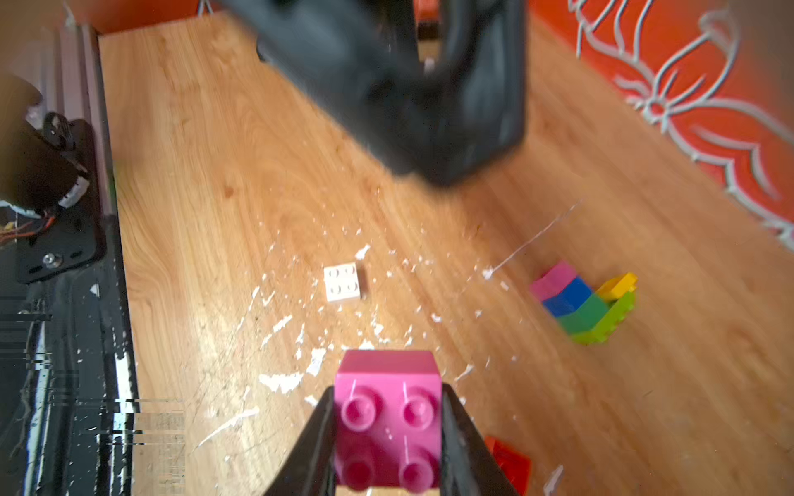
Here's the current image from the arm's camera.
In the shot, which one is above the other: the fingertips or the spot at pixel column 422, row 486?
In the shot, the fingertips are above the spot at pixel column 422, row 486.

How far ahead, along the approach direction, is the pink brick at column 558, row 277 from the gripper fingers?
20 centimetres along the approach axis.

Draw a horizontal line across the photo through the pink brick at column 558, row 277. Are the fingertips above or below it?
The fingertips appear below the pink brick at column 558, row 277 in the photo.

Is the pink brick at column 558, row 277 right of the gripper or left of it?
Right, that's it.

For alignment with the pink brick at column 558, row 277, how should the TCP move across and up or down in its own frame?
Move the gripper 19 centimetres right and 8 centimetres down.

